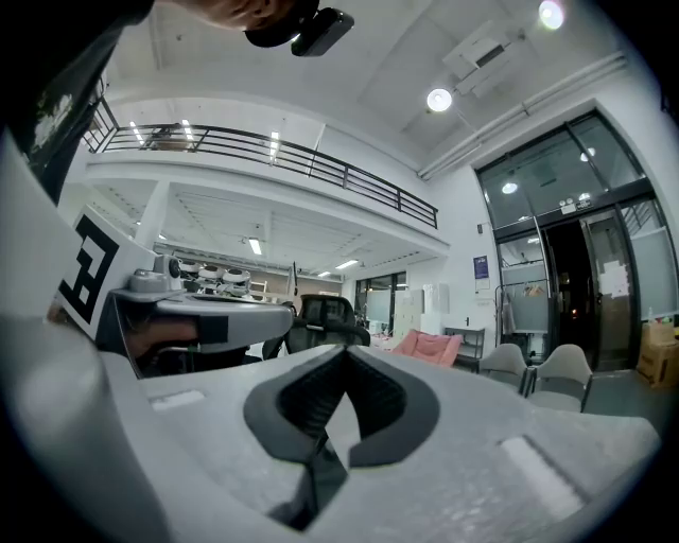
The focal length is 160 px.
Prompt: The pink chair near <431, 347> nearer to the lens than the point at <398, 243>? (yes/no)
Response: Yes

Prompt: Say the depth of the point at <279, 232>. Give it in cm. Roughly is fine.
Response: 361

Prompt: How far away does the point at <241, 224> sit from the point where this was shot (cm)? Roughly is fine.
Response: 326

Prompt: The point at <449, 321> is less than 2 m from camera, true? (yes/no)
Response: No

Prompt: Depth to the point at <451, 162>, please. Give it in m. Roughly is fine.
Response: 3.34

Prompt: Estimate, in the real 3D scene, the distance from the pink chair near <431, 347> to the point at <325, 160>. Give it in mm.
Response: 3461

